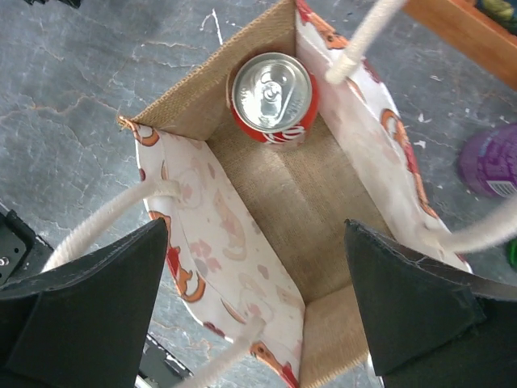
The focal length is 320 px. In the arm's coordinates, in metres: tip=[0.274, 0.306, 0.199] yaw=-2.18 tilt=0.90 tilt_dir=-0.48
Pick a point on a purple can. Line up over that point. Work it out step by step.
Purple can: pixel (487, 162)
Going straight down, the gripper lands at: (282, 211)
Offset right in the picture ≈ 0.167 m
Offset up in the picture ≈ 0.043 m
Picture right, in the arm's axes = (cos(yaw), sin(yaw)) = (cos(-2.18), sin(-2.18)) = (-0.572, -0.820)
Picture up, in the arm's axes = (-sin(yaw), cos(yaw)) = (0.820, -0.572)
Move = offset right · picture right + offset up · picture up = 0.167 · (-0.572, -0.820) + 0.043 · (0.820, -0.572) = (-0.060, -0.162) m
Goal = tip + move = (0.274, 0.306) + (-0.060, -0.162) = (0.214, 0.144) m
Distance to move = √((-0.060)² + (-0.162)²) = 0.173 m
Lined up already (within 0.02 m)? 0.173 ≥ 0.02, so no
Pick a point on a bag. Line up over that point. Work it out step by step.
Bag: pixel (254, 214)
Going straight down, the gripper lands at: (282, 211)
Offset right in the picture ≈ -0.030 m
Offset up in the picture ≈ -0.004 m
Picture right, in the arm's axes = (cos(yaw), sin(yaw)) = (cos(-2.18), sin(-2.18)) = (-0.572, -0.820)
Picture up, in the arm's axes = (-sin(yaw), cos(yaw)) = (0.820, -0.572)
Move = offset right · picture right + offset up · picture up = -0.030 · (-0.572, -0.820) + (-0.004) · (0.820, -0.572) = (0.014, 0.027) m
Goal = tip + move = (0.274, 0.306) + (0.014, 0.027) = (0.288, 0.333) m
Distance to move = √(0.014² + 0.027²) = 0.030 m
Lined up already (within 0.02 m)? 0.030 ≥ 0.02, so no
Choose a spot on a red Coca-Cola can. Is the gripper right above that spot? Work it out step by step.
Red Coca-Cola can: pixel (275, 97)
Going straight down, the gripper lands at: (282, 211)
Offset right in the picture ≈ 0.004 m
Offset up in the picture ≈ 0.082 m
Picture right, in the arm's axes = (cos(yaw), sin(yaw)) = (cos(-2.18), sin(-2.18)) = (-0.572, -0.820)
Picture up, in the arm's axes = (-sin(yaw), cos(yaw)) = (0.820, -0.572)
Move = offset right · picture right + offset up · picture up = 0.004 · (-0.572, -0.820) + 0.082 · (0.820, -0.572) = (0.065, -0.050) m
Goal = tip + move = (0.274, 0.306) + (0.065, -0.050) = (0.339, 0.256) m
Distance to move = √(0.065² + (-0.050)²) = 0.082 m
Lined up (within 0.02 m)? 0.082 ≥ 0.02, so no
